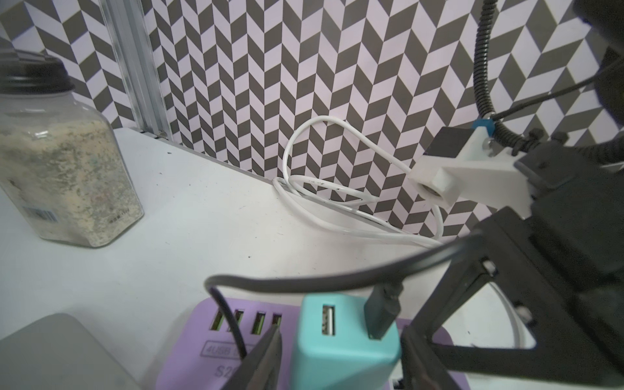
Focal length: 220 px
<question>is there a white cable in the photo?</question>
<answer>yes, there is.</answer>
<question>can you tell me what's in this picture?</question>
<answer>a robot gripper is at a teal cube with a usb port, on a white surface with a purple power strip, a jar and a white cable, in front of a patterned backdrop.</answer>
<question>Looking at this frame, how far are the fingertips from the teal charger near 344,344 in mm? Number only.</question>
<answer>17</answer>
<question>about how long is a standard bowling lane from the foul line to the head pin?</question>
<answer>it's 60 feet, or about 18.3 meters.</answer>
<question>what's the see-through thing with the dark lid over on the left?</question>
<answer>it's a clear jar with something pale and speckled inside.</answer>
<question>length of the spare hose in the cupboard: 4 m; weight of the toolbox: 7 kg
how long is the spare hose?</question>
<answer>the spare hose is 4 m long.</answer>
